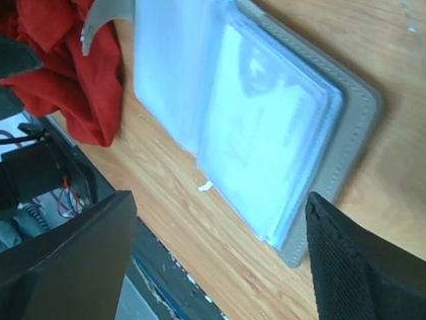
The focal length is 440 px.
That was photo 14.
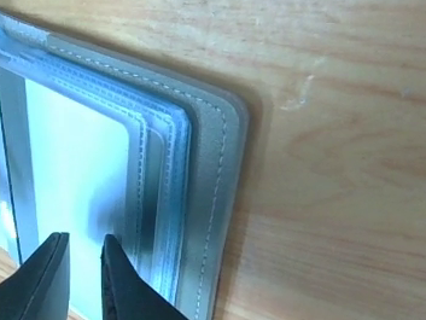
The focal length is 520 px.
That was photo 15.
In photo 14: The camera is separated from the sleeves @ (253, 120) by 18.2 centimetres.
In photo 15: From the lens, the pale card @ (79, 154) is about 14.1 centimetres away.
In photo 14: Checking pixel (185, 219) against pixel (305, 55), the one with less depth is pixel (305, 55).
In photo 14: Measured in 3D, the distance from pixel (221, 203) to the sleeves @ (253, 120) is 8.7 centimetres.
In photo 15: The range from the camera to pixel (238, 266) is 14.2 centimetres.
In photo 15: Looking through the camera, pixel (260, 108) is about 11.5 centimetres away.
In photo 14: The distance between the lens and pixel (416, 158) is 13.6 centimetres.
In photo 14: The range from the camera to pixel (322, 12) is 14.6 centimetres.
